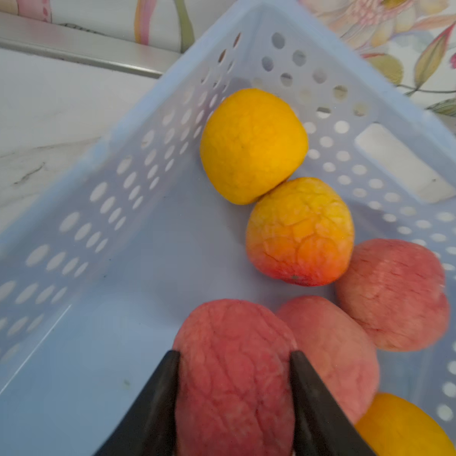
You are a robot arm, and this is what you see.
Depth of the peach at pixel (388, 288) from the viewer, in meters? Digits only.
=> 0.144
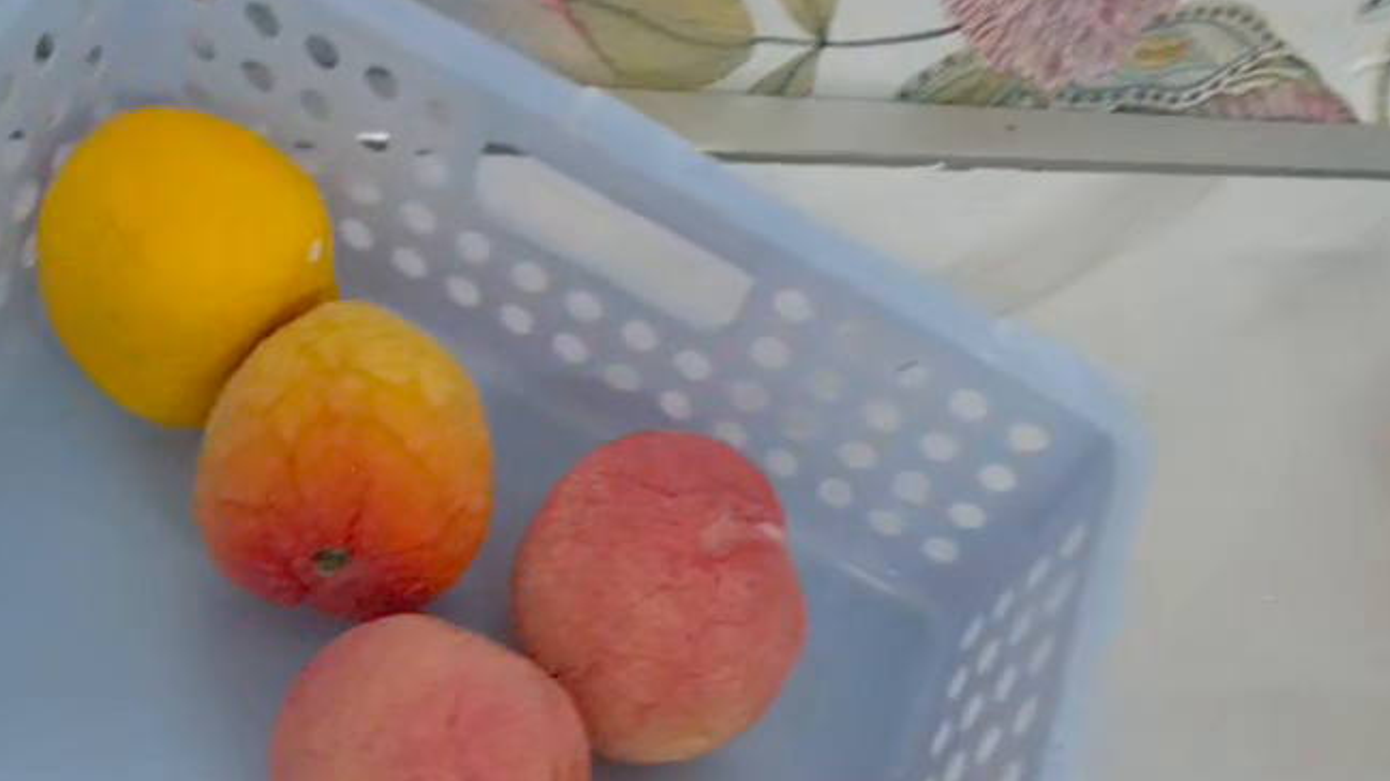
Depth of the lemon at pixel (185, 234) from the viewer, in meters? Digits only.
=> 0.294
